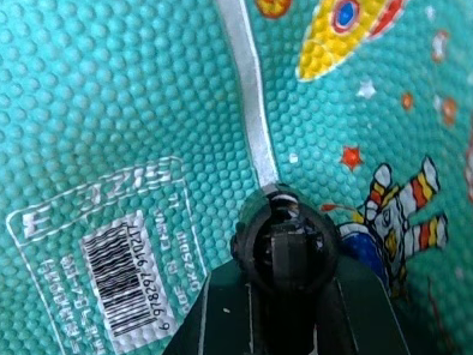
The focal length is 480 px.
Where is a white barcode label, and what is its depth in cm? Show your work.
Location: (127, 284)
Opposite edges: (109, 225), (146, 343)
Apparent size = √((146 − 109)² + (343 − 225)²) = 124 px
Real size ≈ 2.5 cm
Depth = focal length × real size / apparent size = 480 × 2.5 / 124 = 9.7 cm
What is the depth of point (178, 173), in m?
0.092
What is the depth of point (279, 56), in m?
0.090
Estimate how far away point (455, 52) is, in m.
0.066
